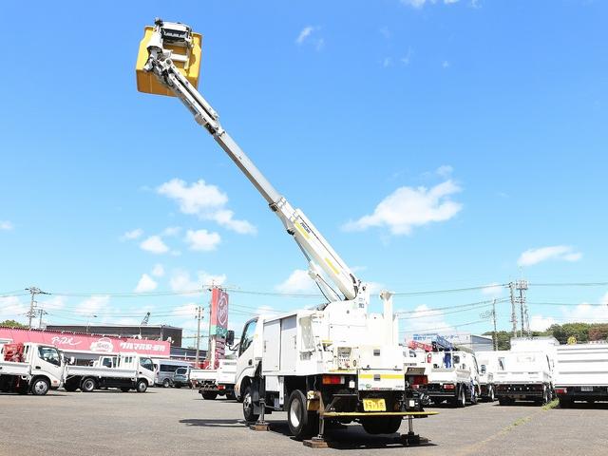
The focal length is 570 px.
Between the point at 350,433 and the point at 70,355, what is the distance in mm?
45735

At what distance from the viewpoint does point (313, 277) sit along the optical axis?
45.1 ft

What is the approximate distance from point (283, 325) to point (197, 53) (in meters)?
6.82

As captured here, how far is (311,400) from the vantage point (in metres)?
11.4

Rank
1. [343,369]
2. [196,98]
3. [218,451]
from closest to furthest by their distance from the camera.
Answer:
[218,451]
[343,369]
[196,98]

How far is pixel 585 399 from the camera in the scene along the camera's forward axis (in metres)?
23.3

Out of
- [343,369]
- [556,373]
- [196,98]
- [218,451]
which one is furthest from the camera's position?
[556,373]

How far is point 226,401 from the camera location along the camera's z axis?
95.0ft

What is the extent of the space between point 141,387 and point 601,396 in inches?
1042

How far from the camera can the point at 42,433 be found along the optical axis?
1137 centimetres

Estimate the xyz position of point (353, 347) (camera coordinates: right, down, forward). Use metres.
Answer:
(1.02, 2.45, 11.66)

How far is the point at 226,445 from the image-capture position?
10531 mm

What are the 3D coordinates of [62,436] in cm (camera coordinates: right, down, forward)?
(-468, 404, 1101)

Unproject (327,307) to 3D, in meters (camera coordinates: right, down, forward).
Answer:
(0.51, 1.75, 12.52)

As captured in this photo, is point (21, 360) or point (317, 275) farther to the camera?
point (21, 360)

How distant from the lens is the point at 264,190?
1377 centimetres

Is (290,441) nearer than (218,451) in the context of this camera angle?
No

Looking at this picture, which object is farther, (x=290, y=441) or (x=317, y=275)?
(x=317, y=275)

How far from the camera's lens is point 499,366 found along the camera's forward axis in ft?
91.0

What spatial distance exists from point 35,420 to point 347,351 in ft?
27.2

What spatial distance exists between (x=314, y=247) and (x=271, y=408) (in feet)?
13.8

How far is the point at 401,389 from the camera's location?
1161 cm

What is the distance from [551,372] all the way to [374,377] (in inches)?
835
